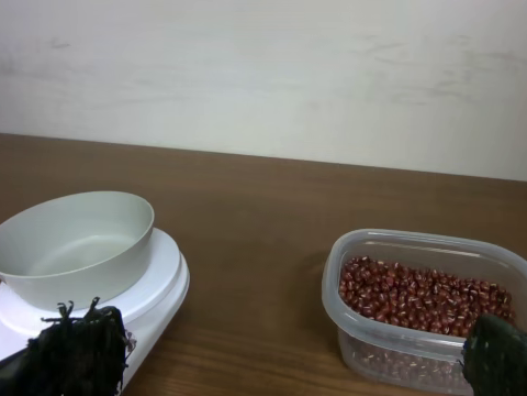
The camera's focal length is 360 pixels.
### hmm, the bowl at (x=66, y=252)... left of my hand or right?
left

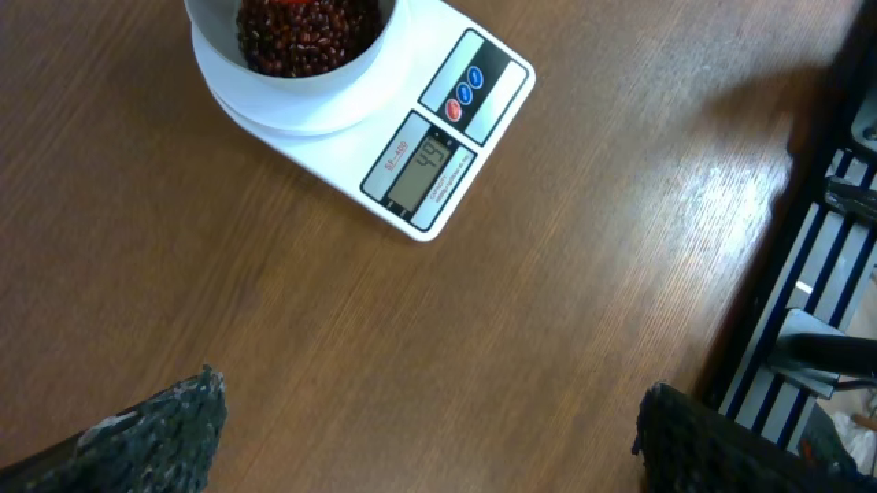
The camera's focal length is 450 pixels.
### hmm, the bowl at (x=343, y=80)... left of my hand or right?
left

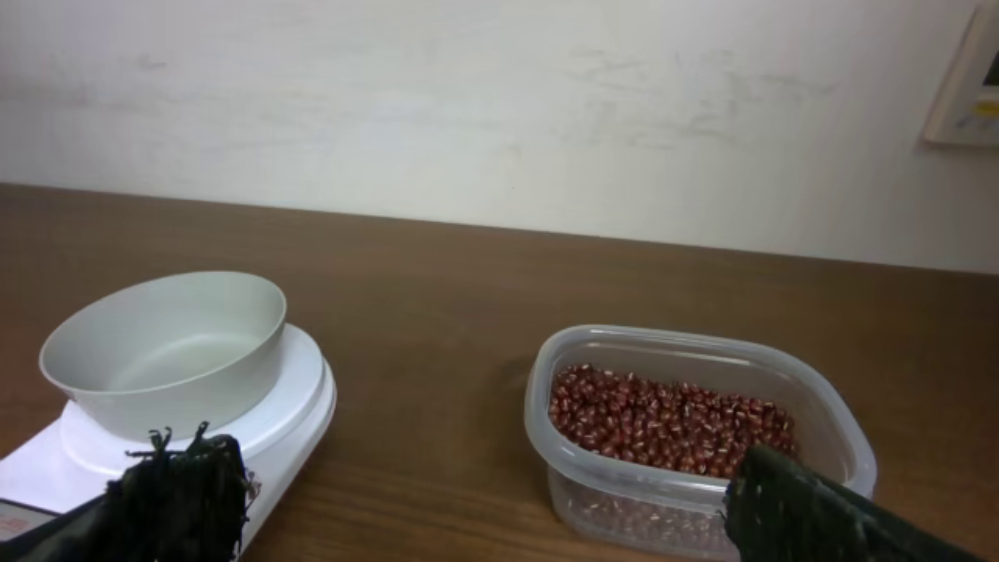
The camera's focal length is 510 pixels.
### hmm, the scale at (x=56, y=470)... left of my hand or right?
left

